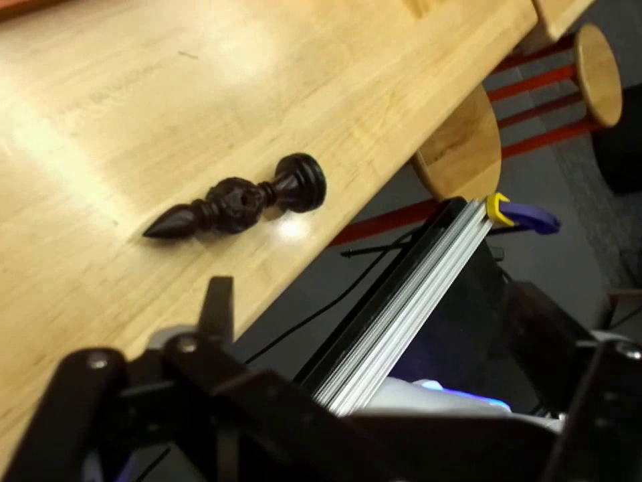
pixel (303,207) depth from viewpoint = 9.5 inches
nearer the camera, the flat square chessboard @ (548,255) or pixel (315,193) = not found
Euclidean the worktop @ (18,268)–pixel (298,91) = 6.9 inches
